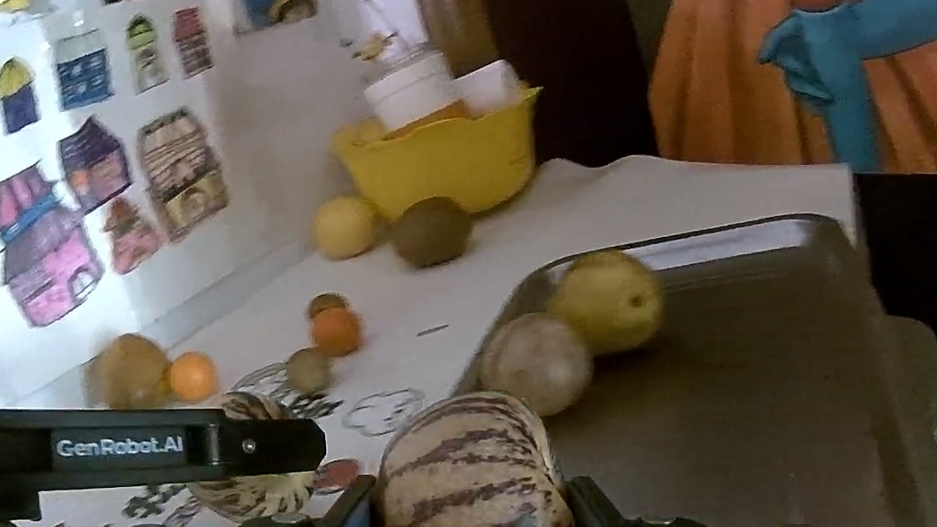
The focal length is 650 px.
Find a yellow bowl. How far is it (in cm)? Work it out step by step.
Pixel: (478, 161)
Edges: (352, 179), (533, 146)
Span in the image = sqrt((533 - 352)^2 + (179 - 146)^2) = 184 px
Actual span: about 16.8 cm
Depth = focal length * actual span / span in the image = 650 * 16.8 / 184 = 59.3 cm
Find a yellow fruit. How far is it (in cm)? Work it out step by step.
Pixel: (608, 295)
Edges: (571, 265), (651, 338)
Span in the image = sqrt((651 - 571)^2 + (338 - 265)^2) = 108 px
Actual span: about 5.1 cm
Depth = focal length * actual span / span in the image = 650 * 5.1 / 108 = 30.7 cm
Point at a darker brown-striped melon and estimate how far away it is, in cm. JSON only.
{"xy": [478, 518], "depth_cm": 11.0}
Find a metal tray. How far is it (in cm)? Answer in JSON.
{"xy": [777, 405], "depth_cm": 24.6}
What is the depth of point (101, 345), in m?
0.429
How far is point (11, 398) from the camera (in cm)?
36.5
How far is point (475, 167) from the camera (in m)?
0.550
